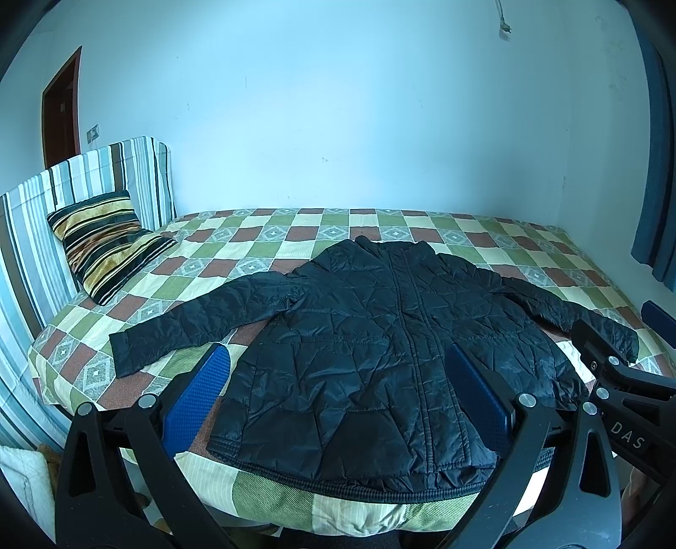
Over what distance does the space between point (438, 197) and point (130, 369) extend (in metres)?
1.12

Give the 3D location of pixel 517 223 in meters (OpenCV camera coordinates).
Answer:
(0.813, -0.230, 0.950)

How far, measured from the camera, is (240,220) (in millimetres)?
966

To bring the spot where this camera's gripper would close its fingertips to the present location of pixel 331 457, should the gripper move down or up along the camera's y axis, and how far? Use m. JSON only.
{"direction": "down", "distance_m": 0.167}

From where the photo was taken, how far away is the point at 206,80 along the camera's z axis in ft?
2.61

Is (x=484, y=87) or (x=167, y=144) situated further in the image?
(x=167, y=144)

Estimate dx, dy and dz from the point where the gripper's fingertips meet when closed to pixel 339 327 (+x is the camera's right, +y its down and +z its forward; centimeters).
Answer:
(0.4, 5.3, 29.5)

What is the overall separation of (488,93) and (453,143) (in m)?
0.29

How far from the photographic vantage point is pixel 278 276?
56.6cm

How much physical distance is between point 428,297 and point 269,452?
1.316 feet

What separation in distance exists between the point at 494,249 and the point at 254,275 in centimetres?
74.8

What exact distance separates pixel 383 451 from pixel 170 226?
3.864 feet

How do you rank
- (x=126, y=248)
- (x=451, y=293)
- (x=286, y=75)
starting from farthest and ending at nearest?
(x=286, y=75)
(x=126, y=248)
(x=451, y=293)

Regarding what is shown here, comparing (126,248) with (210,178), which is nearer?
(126,248)

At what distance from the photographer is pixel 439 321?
1.431ft

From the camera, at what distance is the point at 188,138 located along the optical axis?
94.1 centimetres

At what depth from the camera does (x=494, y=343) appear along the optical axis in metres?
0.38

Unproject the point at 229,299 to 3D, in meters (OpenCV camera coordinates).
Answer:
(-0.224, 0.052, 0.506)

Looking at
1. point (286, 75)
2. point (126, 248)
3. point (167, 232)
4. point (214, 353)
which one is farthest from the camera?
point (167, 232)

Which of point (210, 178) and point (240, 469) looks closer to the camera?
point (240, 469)

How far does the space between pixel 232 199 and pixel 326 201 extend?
43.7 cm

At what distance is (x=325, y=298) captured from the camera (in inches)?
19.79

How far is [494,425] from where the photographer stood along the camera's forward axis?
62 mm

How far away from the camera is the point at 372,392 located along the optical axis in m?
0.31

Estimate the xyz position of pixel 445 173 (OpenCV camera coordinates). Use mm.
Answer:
(429, -402, 917)

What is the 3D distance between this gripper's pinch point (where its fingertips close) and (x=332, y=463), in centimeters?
19.7

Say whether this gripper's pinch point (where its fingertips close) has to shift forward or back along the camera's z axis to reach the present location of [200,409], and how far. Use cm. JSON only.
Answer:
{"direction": "back", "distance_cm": 5.3}
